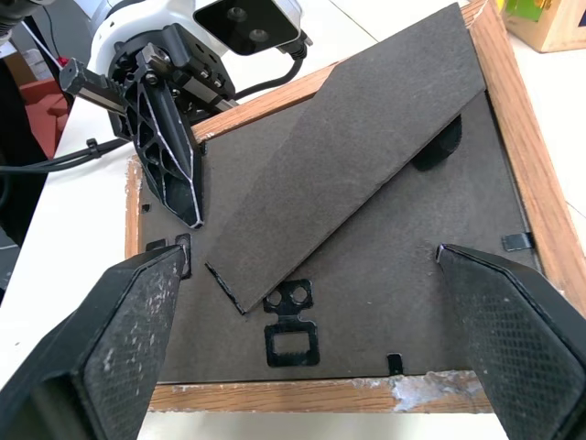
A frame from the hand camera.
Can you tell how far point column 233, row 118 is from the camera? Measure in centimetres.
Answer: Approx. 15.5 centimetres
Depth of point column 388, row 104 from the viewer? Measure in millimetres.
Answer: Approx. 115 millimetres
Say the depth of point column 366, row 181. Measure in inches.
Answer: Approx. 4.4 inches
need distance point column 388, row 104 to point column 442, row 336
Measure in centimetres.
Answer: Approx. 7.1 centimetres
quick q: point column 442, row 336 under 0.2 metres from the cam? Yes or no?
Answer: Yes
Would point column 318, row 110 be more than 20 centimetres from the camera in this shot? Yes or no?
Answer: No
